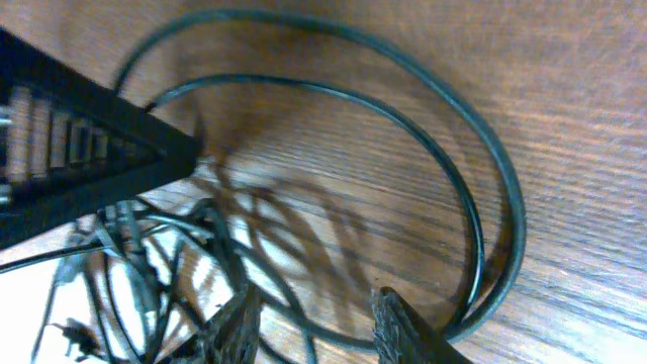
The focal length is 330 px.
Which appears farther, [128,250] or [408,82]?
[128,250]

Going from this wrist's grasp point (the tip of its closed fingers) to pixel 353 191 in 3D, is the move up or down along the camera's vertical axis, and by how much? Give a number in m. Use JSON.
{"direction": "up", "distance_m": 0.031}

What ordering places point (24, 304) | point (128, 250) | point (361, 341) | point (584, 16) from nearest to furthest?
point (584, 16) < point (361, 341) < point (128, 250) < point (24, 304)

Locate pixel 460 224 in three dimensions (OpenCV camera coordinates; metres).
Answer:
(0.044, 0.014, 0.102)

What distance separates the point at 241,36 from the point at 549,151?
0.117 metres

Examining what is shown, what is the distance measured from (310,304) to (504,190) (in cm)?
7.9

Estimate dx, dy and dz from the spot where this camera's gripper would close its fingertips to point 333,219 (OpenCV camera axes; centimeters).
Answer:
(0.5, -2.1, 2.6)

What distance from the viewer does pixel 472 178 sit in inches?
3.94

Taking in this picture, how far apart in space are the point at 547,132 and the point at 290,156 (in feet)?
0.273

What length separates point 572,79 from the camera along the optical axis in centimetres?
8.8

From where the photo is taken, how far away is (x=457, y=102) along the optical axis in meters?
0.099

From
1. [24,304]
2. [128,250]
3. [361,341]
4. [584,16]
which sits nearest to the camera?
[584,16]

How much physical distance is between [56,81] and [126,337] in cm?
14.2

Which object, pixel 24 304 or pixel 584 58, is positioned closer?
pixel 584 58

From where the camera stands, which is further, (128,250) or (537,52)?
(128,250)

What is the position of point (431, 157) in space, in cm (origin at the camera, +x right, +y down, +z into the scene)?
(3.5, -0.8, 10.5)

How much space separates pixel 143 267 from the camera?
0.495 feet

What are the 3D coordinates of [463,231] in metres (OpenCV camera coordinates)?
(0.044, 0.015, 0.102)

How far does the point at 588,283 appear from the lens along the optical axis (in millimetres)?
89

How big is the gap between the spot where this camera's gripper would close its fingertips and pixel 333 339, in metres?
0.037

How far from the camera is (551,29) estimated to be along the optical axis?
0.090m

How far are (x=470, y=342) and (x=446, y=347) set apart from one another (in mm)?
52

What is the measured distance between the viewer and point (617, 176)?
85 millimetres

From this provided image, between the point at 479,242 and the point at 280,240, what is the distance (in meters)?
0.072

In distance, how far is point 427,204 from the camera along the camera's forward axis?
10.6 centimetres

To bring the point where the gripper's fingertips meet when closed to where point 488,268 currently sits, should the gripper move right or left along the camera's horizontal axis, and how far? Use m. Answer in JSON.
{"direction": "right", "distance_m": 0.051}

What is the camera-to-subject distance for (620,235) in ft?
0.281
